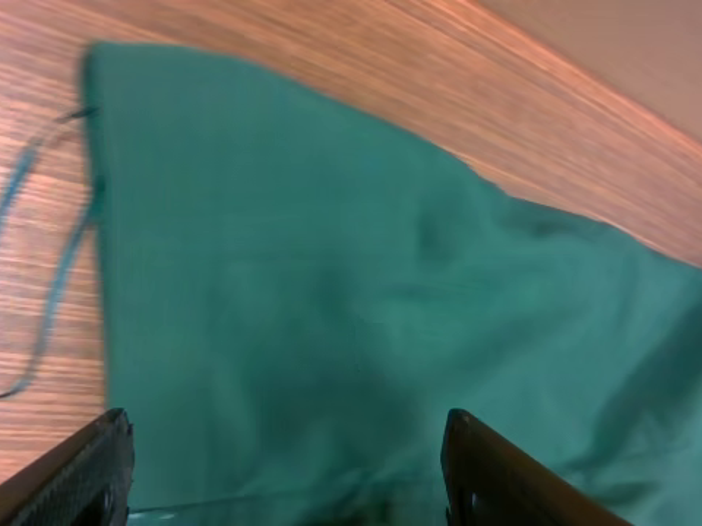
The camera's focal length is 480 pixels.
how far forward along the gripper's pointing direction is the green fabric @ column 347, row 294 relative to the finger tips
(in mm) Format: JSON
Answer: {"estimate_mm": 131}
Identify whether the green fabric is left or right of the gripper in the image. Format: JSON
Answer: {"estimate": "right"}
